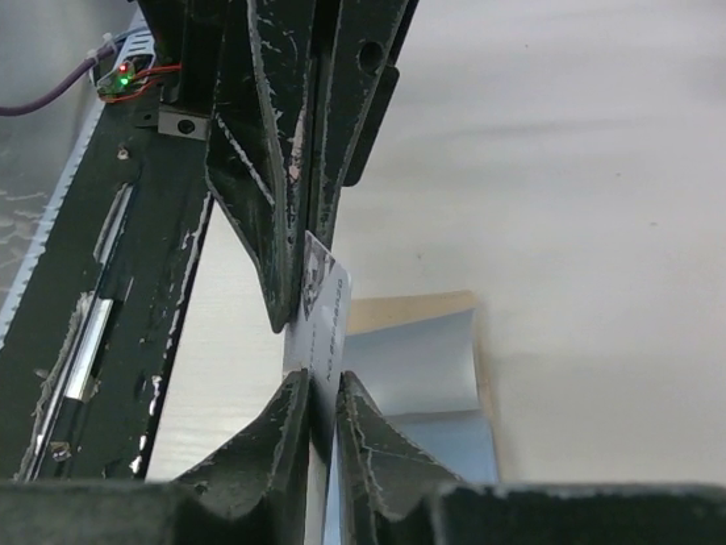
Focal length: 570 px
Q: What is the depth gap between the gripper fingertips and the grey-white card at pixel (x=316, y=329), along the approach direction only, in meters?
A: 0.006
